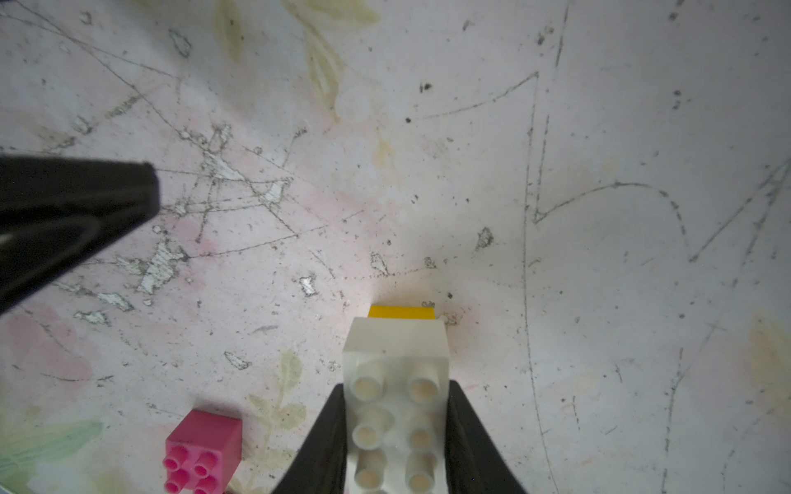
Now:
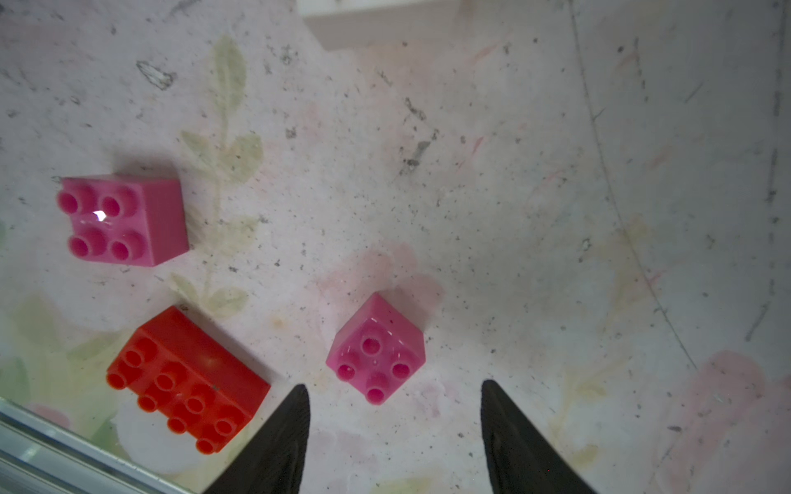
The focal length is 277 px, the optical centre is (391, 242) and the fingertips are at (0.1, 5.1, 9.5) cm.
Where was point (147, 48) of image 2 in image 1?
[233, 346]
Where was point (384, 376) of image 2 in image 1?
out of view
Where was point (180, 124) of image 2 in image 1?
[249, 390]
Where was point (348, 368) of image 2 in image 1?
out of view
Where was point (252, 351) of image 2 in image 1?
out of view
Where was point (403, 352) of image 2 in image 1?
out of view
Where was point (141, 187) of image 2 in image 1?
[221, 452]
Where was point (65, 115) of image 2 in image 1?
[165, 371]
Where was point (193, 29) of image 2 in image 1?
[268, 342]
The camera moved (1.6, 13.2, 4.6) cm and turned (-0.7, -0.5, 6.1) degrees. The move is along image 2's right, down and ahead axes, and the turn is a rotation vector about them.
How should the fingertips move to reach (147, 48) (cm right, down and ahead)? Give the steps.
Match in image 1: (233, 346)
Lens distortion: small
Without the rotation = (233, 346) rotated by (0.7, 0.5, -6.1) degrees = (249, 358)
Disparity in y = 358 - 48 = 310 px
Pixels from centre = 358 - 242 = 116 px
Depth = (focal length * move down - pixels from centre * move ahead) / disparity = (277 * 13.2 - 116 * 4.6) / 310 = (3656.4 - 533.6) / 310 = 3122.8 / 310 = 10.1 cm
Right of the camera ~ -8.9 cm
Down from the camera ~ -6.6 cm
From the fingertips = (right, down, depth) - fingertips = (-8.9, -6.6, 10.1) - (0.1, 5.1, 9.5) = (-9.0, -11.7, 0.6) cm
Between the fingers? no
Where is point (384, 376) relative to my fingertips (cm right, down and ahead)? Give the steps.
Match in image 1: out of view, so can't triangulate
Estimated depth ~ 12.0 cm
Right of the camera ~ -0.3 cm
Down from the camera ~ 5.4 cm
From the fingertips = (right, down, depth) - fingertips = (-0.3, 5.4, 12.0) - (0.1, 5.1, 9.5) = (-0.4, 0.3, 2.5) cm
Between the fingers? no
